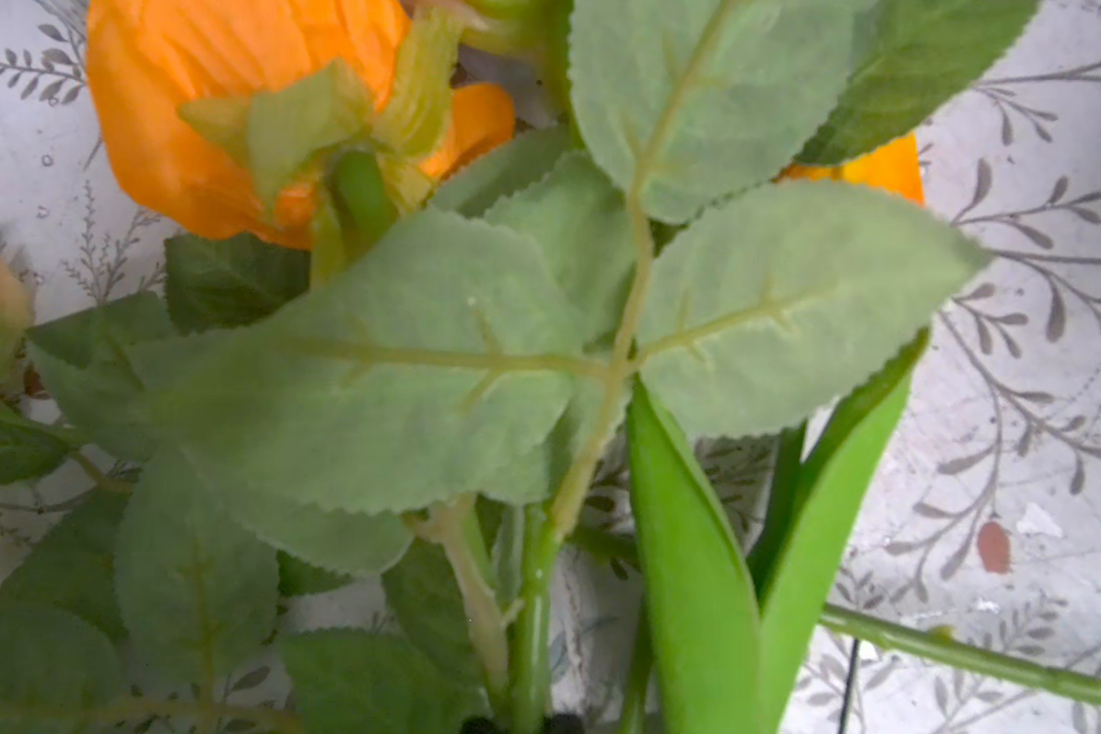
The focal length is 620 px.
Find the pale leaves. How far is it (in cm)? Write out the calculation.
Position in the image: (760, 320)
Endpoints: (718, 207), (865, 381)
Apparent size = sqrt((865 - 718)^2 + (381 - 207)^2) = 228 px
Real size ≈ 3.2 cm
Depth = focal length * real size / apparent size = 620 * 3.2 / 228 = 8.7 cm
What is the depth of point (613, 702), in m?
0.14
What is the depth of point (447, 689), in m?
0.13
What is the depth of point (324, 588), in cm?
14.6
